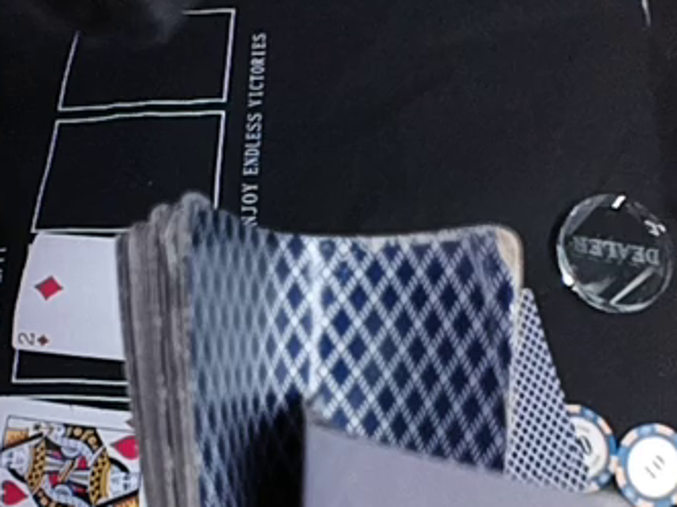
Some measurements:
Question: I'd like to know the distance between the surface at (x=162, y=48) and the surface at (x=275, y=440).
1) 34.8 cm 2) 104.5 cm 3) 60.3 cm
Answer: 1)

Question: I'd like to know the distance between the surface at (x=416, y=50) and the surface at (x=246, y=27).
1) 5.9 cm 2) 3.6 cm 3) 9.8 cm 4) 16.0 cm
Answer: 3)

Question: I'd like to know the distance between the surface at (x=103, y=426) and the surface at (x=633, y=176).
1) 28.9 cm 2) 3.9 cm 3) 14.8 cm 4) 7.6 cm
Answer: 1)

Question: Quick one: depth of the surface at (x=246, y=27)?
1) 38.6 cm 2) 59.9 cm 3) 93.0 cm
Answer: 1)

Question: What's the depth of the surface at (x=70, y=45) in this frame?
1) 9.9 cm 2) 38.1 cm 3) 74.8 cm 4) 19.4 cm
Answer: 2)

